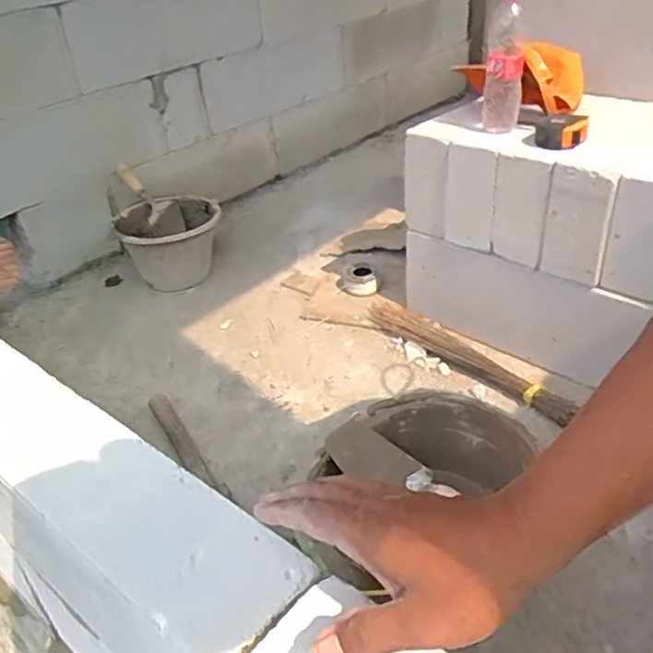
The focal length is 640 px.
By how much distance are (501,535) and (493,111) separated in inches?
38.71

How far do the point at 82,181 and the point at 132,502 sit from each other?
132.9 centimetres

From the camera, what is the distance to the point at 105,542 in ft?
1.548

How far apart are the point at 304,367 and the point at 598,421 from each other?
0.970 meters

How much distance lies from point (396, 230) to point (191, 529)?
134.3cm

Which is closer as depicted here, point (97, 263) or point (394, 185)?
point (97, 263)

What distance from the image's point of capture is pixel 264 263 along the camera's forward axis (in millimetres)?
1684

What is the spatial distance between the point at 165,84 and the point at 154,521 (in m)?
1.527

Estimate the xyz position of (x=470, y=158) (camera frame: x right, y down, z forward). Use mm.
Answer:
(258, -300, 1139)

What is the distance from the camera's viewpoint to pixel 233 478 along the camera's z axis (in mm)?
1025

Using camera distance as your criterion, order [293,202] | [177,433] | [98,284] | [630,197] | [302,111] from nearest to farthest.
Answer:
[630,197] → [177,433] → [98,284] → [293,202] → [302,111]

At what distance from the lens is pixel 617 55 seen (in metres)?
1.178

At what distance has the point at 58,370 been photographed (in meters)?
1.299

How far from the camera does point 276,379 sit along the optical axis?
4.123 ft

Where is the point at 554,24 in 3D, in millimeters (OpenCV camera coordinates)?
(420, -556, 1176)

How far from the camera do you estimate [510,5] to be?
3.506 ft

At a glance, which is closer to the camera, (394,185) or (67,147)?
(67,147)

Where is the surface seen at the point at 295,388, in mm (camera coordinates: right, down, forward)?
(-60, 120, 1232)

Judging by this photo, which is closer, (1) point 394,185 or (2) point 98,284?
(2) point 98,284

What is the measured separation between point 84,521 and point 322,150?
2.020 metres

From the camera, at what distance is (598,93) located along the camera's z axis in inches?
47.19

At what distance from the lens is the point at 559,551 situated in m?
0.327

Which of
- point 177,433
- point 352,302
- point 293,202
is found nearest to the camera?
point 177,433
